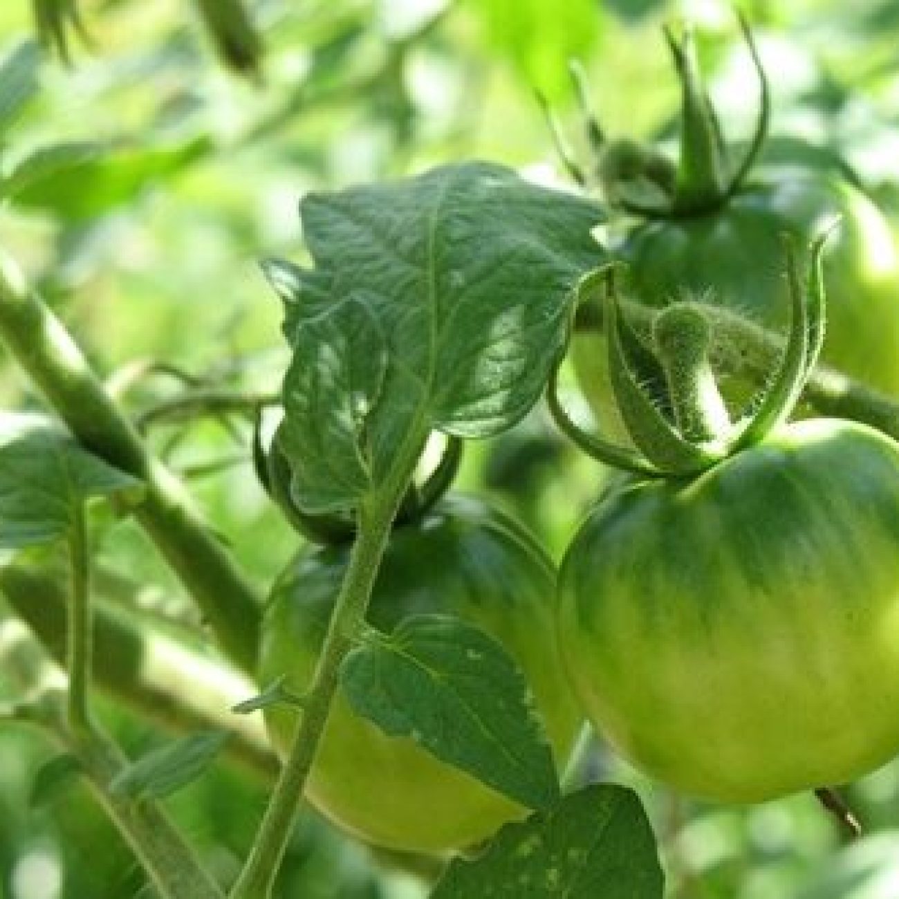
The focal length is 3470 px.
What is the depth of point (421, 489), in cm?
62.5
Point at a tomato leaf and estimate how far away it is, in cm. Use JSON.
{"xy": [422, 317], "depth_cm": 55.0}
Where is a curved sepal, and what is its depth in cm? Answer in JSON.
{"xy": [788, 366], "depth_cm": 55.1}
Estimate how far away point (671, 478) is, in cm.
56.4
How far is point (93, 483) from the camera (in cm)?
60.7
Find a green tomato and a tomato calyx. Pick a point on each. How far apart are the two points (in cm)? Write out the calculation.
Green tomato: pixel (416, 584), depth ≈ 60.3 cm
Tomato calyx: pixel (689, 383), depth ≈ 56.9 cm
Gap in the image plane ≈ 5.7 cm
Depth gap = 60.3 − 56.9 = 3.4 cm
Straight-line distance = √(gap in the image plane² + depth gap²) = √(5.7² + 3.4²) = 6.6 cm
